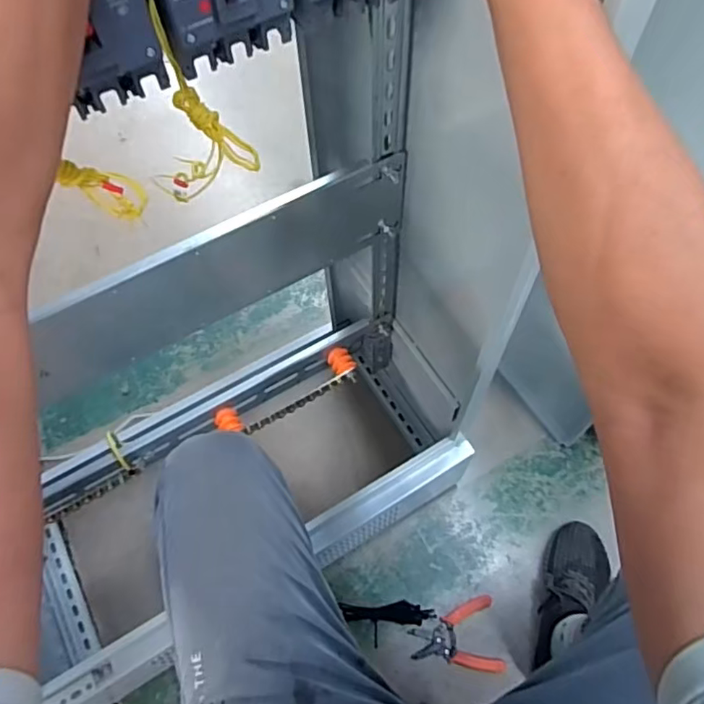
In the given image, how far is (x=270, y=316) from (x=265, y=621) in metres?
0.744

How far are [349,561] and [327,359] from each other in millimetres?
380

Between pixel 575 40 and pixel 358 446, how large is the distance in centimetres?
89.0

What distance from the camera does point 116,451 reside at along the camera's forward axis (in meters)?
0.777

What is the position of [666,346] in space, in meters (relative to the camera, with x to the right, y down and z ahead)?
(0.146, -0.002, 0.261)

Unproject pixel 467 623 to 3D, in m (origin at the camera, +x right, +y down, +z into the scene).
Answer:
(0.192, 0.452, 0.936)

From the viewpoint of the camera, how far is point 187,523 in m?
0.606

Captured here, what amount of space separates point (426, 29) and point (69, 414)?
97.9 cm

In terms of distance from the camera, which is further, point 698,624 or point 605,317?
point 605,317

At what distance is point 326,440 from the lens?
3.536 ft

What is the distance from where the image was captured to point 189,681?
563mm

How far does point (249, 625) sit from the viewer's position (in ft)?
1.872

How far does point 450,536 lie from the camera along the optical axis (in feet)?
3.296

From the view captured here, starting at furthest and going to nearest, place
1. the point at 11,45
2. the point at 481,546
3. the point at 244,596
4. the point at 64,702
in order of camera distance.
the point at 481,546
the point at 64,702
the point at 244,596
the point at 11,45

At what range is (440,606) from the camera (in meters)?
0.949

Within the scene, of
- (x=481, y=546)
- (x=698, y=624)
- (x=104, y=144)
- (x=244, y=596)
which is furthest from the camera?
(x=104, y=144)

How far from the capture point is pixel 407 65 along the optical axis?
0.531 metres

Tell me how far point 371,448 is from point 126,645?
0.508 meters

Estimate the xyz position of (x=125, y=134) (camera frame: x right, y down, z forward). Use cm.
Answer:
(-57.8, -55.6, 149.2)

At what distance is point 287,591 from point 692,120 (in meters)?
0.669

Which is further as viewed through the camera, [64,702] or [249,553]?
[64,702]

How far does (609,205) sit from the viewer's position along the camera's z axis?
0.266m

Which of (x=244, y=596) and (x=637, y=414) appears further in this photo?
(x=244, y=596)
